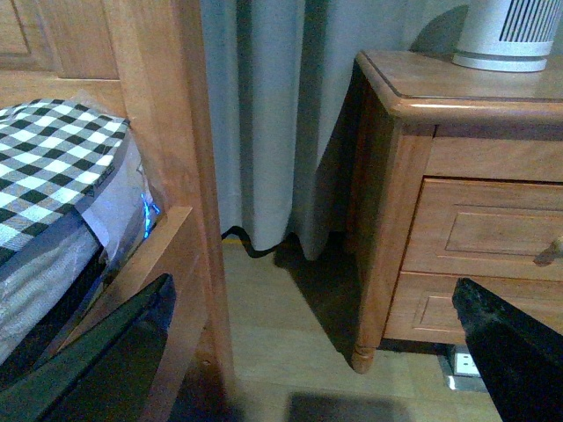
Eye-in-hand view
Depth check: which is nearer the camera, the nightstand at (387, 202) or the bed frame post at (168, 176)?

The bed frame post.

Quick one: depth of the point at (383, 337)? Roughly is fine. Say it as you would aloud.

Fifty-seven centimetres.

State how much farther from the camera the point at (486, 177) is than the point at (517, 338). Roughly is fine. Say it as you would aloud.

Thirty-two centimetres.

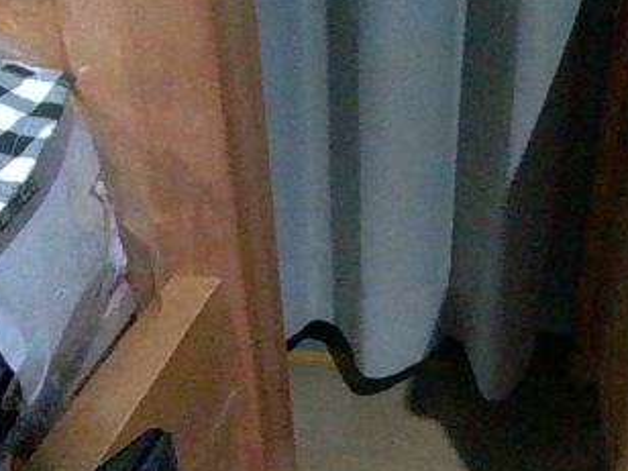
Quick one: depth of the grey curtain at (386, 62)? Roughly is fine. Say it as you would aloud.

Seventy-three centimetres.

